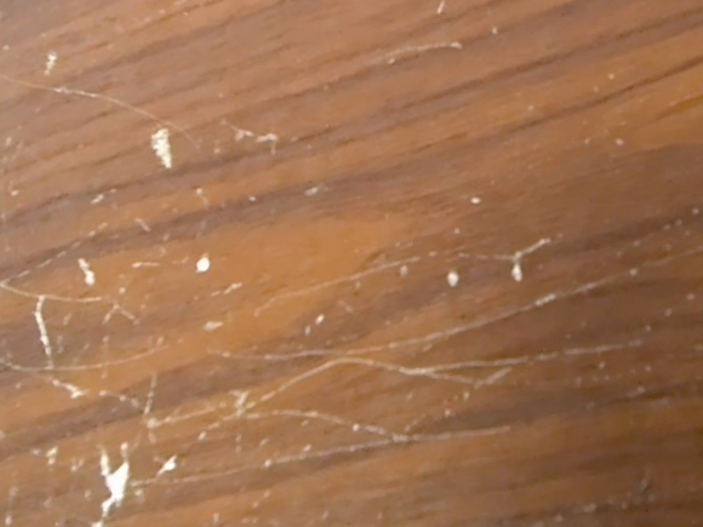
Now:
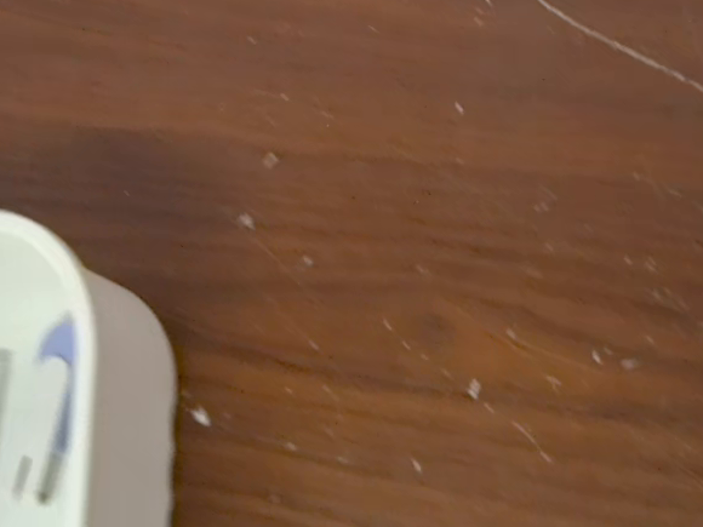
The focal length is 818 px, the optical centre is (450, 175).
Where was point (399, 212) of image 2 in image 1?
out of view
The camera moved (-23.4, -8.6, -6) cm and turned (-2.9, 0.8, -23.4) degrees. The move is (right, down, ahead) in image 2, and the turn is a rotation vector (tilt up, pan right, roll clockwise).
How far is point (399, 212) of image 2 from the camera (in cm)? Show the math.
Match in image 1: out of view, so can't triangulate
Depth by eye: about 30.9 cm
